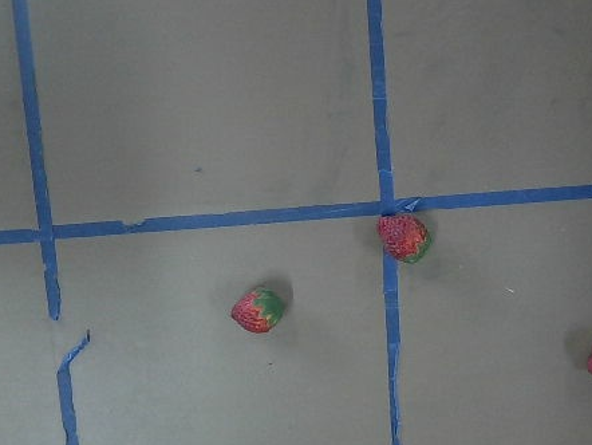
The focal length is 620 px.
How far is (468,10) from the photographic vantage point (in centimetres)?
43.4

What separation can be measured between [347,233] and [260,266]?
6.7cm

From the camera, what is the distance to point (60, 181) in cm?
44.1

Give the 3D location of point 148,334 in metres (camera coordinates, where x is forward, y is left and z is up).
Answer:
(0.450, 0.107, -0.081)

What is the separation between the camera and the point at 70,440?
0.455m

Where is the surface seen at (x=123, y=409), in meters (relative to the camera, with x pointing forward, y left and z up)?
(0.454, 0.127, -0.138)

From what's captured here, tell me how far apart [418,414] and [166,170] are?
257 mm

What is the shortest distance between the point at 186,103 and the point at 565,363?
33.5 cm

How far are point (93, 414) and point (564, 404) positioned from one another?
13.86 inches

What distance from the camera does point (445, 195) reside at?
1.458 feet

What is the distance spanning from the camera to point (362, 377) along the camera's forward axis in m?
0.455

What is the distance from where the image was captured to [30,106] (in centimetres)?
43.6

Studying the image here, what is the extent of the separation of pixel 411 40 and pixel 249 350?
0.247 m

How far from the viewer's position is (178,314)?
449 millimetres

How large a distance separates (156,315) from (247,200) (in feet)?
0.349

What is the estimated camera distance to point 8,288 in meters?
0.446

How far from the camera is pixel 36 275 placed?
44.5 centimetres

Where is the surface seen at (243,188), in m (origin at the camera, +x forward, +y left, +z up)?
(0.443, 0.037, 0.024)
